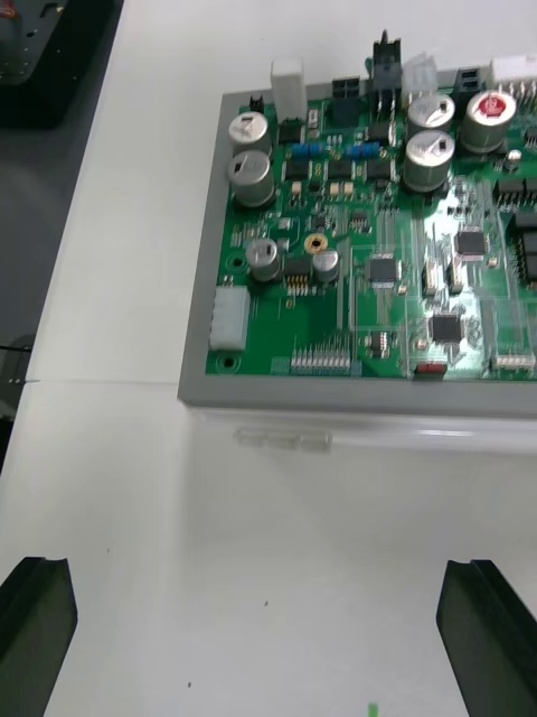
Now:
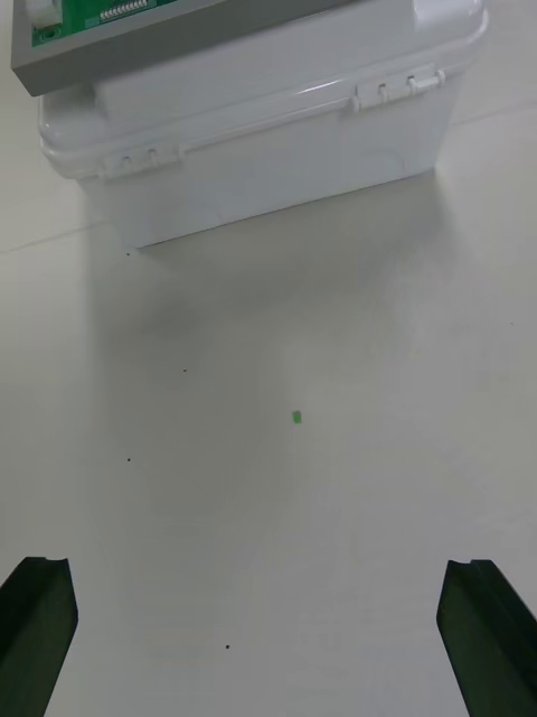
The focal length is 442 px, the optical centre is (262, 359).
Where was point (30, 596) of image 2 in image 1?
on the gripper
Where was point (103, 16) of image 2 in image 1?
[294, 363]
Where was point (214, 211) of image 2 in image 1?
[337, 438]
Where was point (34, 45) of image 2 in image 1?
[207, 372]
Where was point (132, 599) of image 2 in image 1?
out of view
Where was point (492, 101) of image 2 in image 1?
out of view
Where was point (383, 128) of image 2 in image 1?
out of view
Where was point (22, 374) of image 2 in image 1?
[101, 538]
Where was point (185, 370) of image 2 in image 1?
[263, 600]
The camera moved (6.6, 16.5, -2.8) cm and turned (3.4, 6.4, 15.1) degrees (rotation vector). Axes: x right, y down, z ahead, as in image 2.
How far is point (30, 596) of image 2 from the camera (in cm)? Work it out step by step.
In image 1: it moves with the camera, so can't triangulate
Depth ~ 8.1 cm
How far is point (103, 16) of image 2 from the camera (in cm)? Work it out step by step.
In image 1: (294, 363)
Lens distortion: too large to triangulate
Depth ~ 19.5 cm
